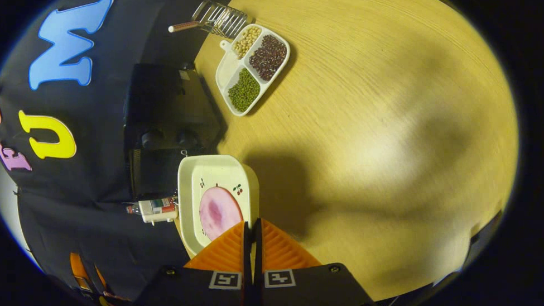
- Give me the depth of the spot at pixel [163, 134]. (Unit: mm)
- 248 millimeters
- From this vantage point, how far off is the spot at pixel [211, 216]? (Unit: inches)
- 7.6 inches
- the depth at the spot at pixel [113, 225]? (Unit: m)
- 0.739 meters
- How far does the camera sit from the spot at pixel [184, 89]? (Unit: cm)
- 31.6 centimeters
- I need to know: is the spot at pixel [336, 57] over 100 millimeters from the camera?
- yes
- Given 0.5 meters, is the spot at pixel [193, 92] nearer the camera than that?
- yes
